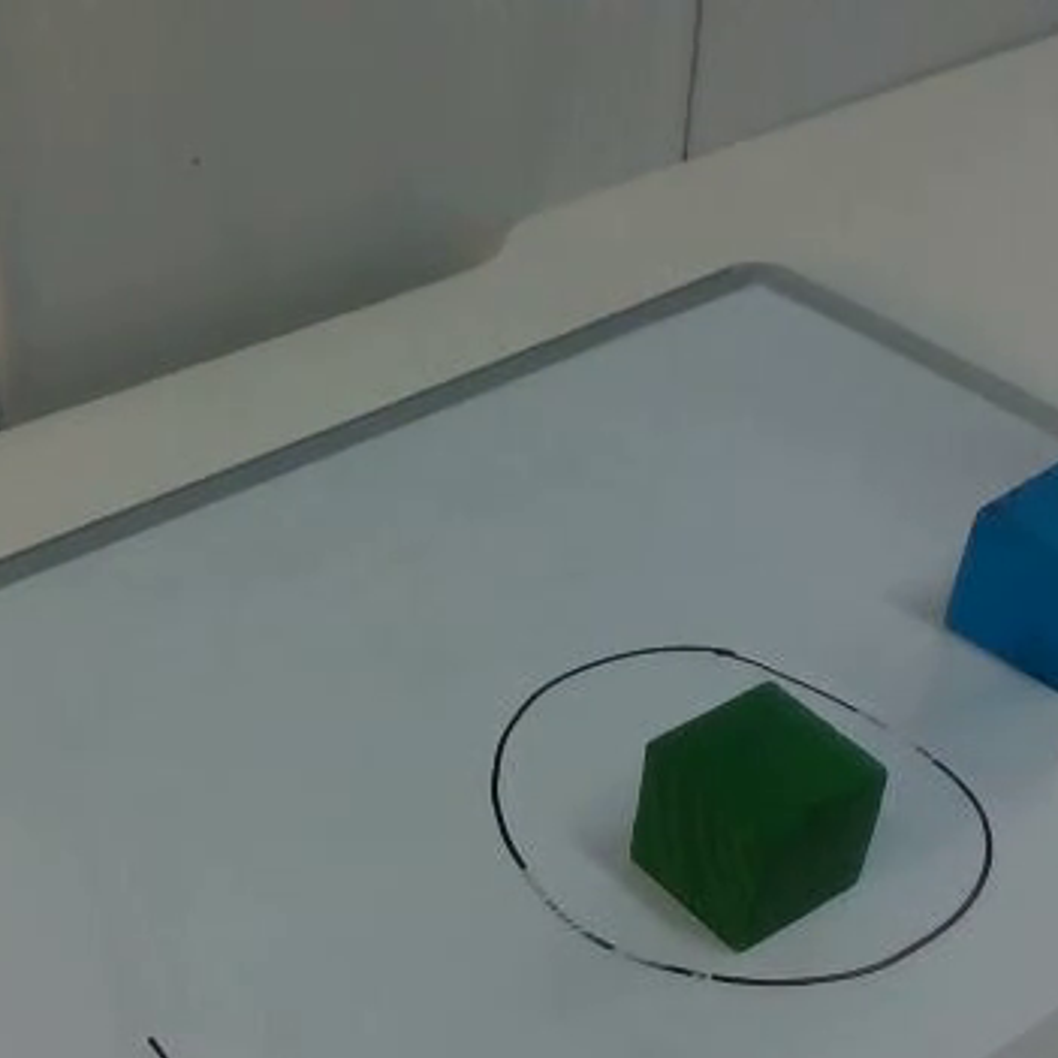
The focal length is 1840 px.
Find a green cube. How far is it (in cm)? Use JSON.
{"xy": [755, 824], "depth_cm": 49.8}
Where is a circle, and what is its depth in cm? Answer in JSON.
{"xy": [568, 764], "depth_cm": 59.1}
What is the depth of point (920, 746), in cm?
59.5
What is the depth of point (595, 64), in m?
0.88
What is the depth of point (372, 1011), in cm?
51.6
